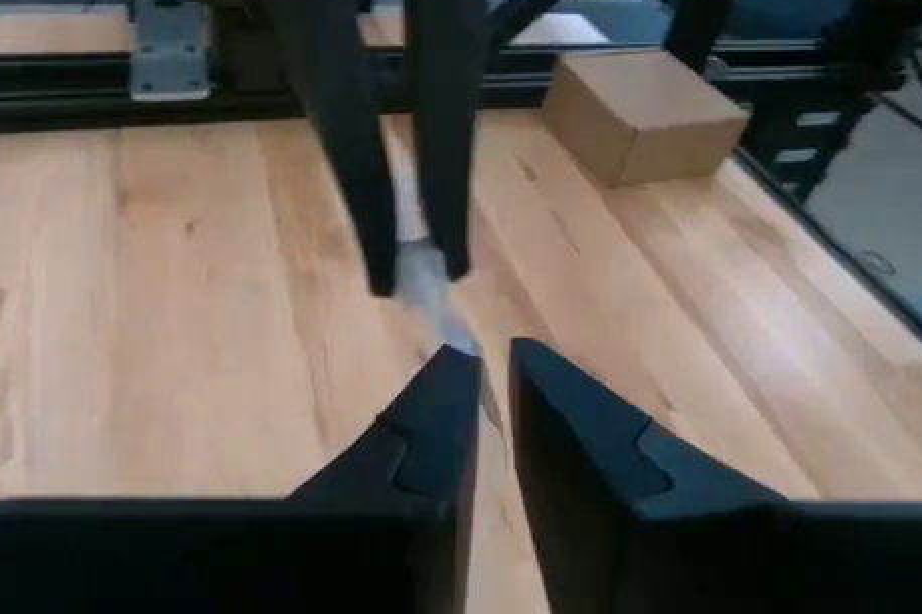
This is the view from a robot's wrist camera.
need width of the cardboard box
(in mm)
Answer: about 147 millimeters
